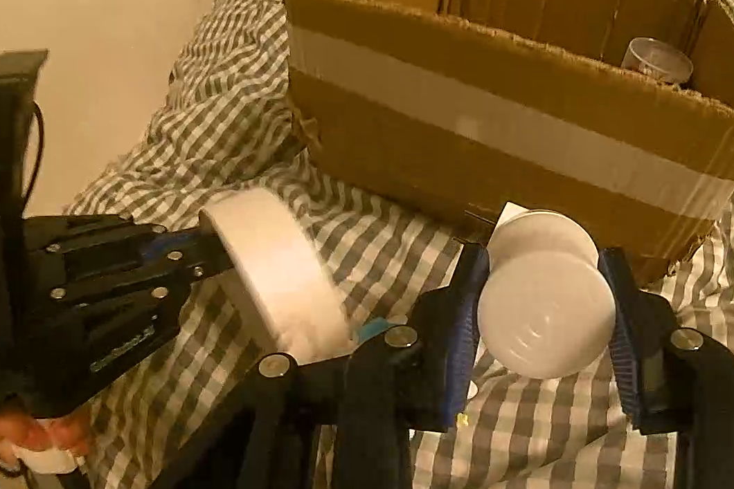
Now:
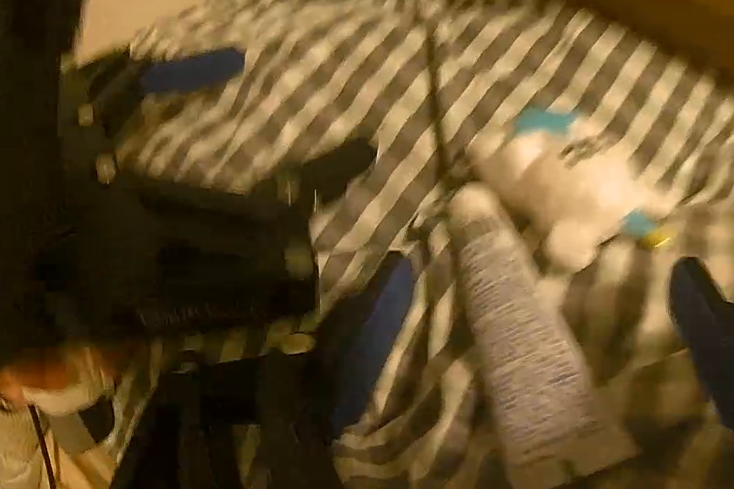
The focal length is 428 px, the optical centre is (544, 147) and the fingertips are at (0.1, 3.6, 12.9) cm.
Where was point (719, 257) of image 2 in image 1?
[500, 431]
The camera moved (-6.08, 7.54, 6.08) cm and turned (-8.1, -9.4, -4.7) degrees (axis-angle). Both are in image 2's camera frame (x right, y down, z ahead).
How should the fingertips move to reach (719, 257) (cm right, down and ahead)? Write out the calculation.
Match in image 1: (500, 431)
Lens distortion: too large to triangulate
Estimated depth ≈ 13.7 cm
Right of the camera ≈ 6.1 cm
Down from the camera ≈ 3.8 cm
From the fingertips = (right, down, depth) − fingertips = (6.1, 3.8, 13.7) − (0.1, 3.6, 12.9) = (6.0, 0.2, 0.8) cm
Between the fingers? no
